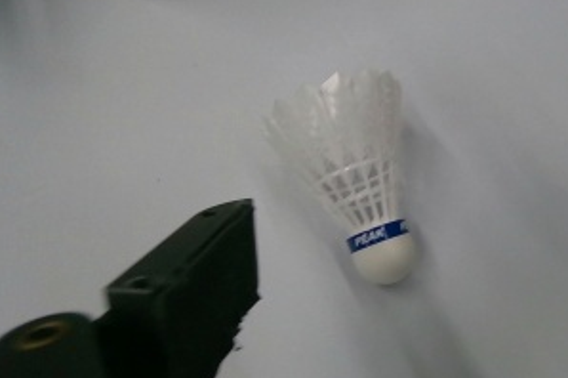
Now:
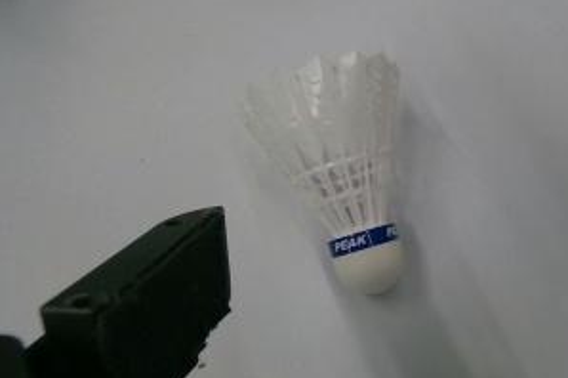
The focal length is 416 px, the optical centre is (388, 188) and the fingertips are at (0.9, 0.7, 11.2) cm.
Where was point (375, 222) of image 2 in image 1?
[389, 217]
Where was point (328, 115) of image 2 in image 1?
[347, 124]
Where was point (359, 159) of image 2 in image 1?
[374, 162]
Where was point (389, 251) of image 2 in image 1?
[403, 243]
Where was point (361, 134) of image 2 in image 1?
[375, 140]
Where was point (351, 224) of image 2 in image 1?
[369, 219]
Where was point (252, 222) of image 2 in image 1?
[269, 229]
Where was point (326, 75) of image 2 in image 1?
[344, 89]
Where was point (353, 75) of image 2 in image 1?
[367, 89]
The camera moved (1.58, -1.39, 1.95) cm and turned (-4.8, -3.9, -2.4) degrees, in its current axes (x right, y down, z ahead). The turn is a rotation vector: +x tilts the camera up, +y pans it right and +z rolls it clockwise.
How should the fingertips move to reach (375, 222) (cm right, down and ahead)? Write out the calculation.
Match in image 1: (389, 217)
Lens distortion: small
Without the rotation = (389, 217) rotated by (4.8, 3.9, 2.4) degrees = (417, 183)
Parallax in x = 417 - 375 = 42 px
Pixels from centre = 417 - 388 = 29 px
Depth = (focal length * move right - pixels from centre * move ahead) / parallax = (416 * 1.58 - 29 * 1.95) / 42 = (657.28 - 56.55) / 42 = 600.73 / 42 = 14.3 cm
Right of the camera = (x - centre x) * depth / focal length = (375 - 388) * 14.3 / 416 = -0.4 cm
Down from the camera = (y - centre y) * depth / focal length = (222 - 188) * 14.3 / 416 = 1.2 cm
From the fingertips = (right, down, depth) - fingertips = (-0.4, 1.2, 14.3) - (0.9, 0.7, 11.2) = (-1.3, 0.5, 3.1) cm
Between the fingers? no
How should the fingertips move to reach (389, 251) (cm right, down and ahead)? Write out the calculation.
Match in image 1: (403, 243)
Lens distortion: small
Without the rotation = (403, 243) rotated by (4.8, 3.9, 2.4) degrees = (430, 209)
Parallax in y = 209 - 251 = -42 px
Pixels from centre = 209 - 188 = 21 px
Depth = (focal length * move down - pixels from centre * move ahead) / parallax = (416 * (-1.39) - 21 * 1.95) / (-42) = (-578.24 - 40.95) / (-42) = -619.19 / (-42) = 14.7 cm
Right of the camera = (x - centre x) * depth / focal length = (389 - 388) * 14.7 / 416 = 0.0 cm
Down from the camera = (y - centre y) * depth / focal length = (251 - 188) * 14.7 / 416 = 2.2 cm
From the fingertips = (right, down, depth) - fingertips = (0.0, 2.2, 14.7) - (0.9, 0.7, 11.2) = (-0.9, 1.5, 3.5) cm
Between the fingers? no
